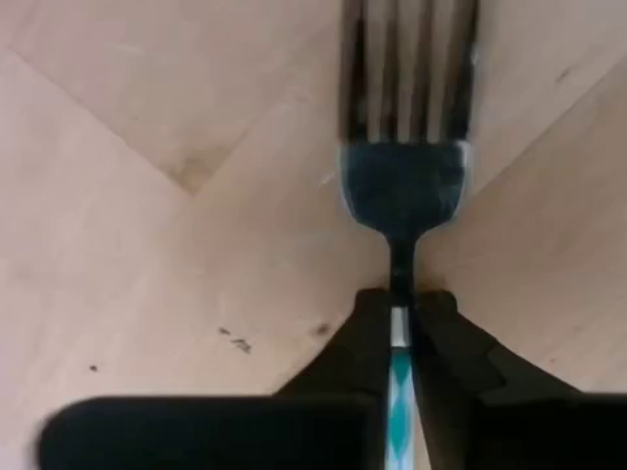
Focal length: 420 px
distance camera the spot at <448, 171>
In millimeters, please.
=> It's roughly 90 mm from the lens.
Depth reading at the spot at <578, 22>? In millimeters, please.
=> It's about 78 mm away.
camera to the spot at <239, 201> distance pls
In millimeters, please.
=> Roughly 100 mm.
